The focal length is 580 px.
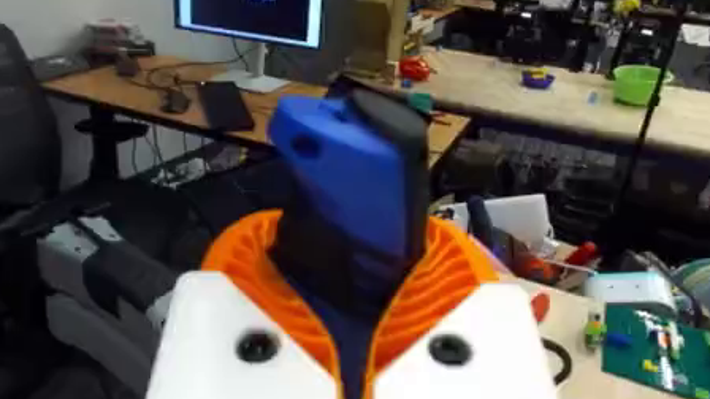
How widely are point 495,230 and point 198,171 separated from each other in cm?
215.3

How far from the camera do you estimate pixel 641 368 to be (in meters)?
0.75

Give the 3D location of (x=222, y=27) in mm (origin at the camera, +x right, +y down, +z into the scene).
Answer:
(-466, -606, 2019)

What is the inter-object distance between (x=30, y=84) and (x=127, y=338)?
1607mm

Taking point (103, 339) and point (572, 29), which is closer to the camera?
point (103, 339)

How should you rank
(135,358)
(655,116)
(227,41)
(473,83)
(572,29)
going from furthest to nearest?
(572,29), (227,41), (473,83), (655,116), (135,358)

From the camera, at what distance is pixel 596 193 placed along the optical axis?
2768mm

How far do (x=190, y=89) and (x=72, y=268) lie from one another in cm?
155.8

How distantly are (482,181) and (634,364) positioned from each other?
2120 mm

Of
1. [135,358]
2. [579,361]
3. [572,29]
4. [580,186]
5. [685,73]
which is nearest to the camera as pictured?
[135,358]

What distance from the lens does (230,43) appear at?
3199mm

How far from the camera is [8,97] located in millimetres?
1688

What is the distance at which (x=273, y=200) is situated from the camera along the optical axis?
1.08 m

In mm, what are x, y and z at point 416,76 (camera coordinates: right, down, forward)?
(250, -506, 2390)

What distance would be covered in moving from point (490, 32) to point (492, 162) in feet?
6.93

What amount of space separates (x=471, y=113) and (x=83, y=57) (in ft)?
4.86

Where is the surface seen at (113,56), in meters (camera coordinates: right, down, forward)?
(-0.919, -0.546, 2.167)

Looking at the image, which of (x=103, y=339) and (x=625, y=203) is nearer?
(x=103, y=339)

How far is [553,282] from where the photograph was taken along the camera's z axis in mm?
1070

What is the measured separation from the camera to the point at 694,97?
2.56m

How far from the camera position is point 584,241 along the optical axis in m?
2.51

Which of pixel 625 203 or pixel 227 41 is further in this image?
pixel 227 41

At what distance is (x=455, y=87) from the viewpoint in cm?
235.8
